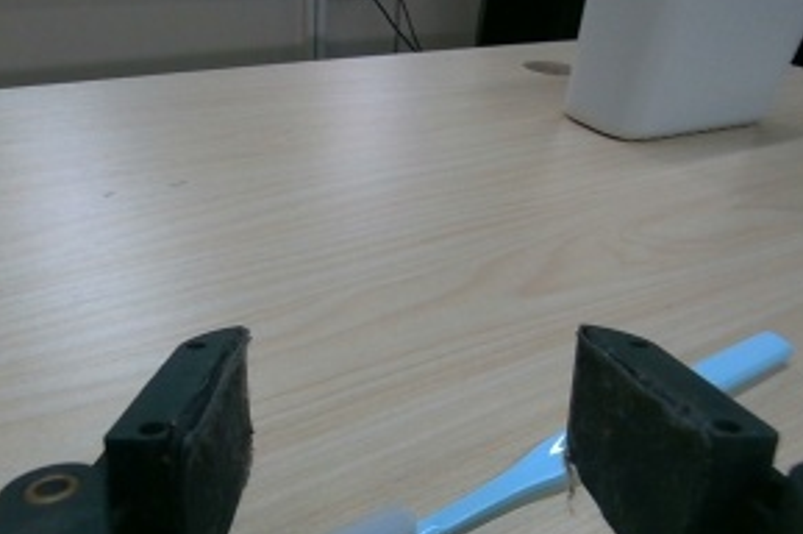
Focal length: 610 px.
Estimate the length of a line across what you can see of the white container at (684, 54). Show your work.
Physical size ≈ 14.1 cm
Edges: (573, 65), (787, 65)
Size in the image = 787 - 573 = 214 px
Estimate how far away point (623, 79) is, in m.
0.363
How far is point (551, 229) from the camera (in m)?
0.281
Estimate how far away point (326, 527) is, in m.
0.149
